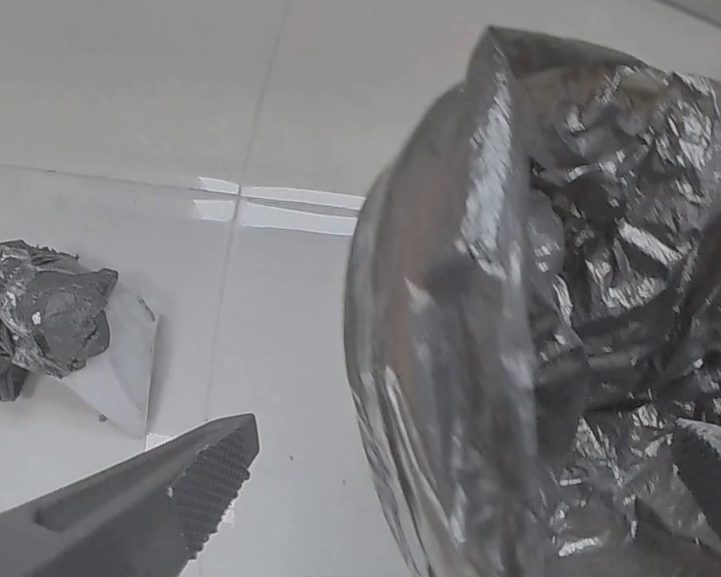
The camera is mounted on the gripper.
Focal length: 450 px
(1) Of the surface at 137,435 and the surface at 599,114, which one is farther from the camera? Answer in a sentence.
Solution: Between the surface at 599,114 and the surface at 137,435, the greater distance from the camera belongs to the surface at 137,435.
(2) Of the surface at 295,520 and the surface at 137,89, which one is farther from the camera? Answer in a sentence.
Solution: Between the surface at 137,89 and the surface at 295,520, the greater distance from the camera belongs to the surface at 137,89.
(3) Say the depth of the surface at 303,264. Use millimeters. Answer in a sentence.
Solution: The camera is separated from the surface at 303,264 by 370 mm.
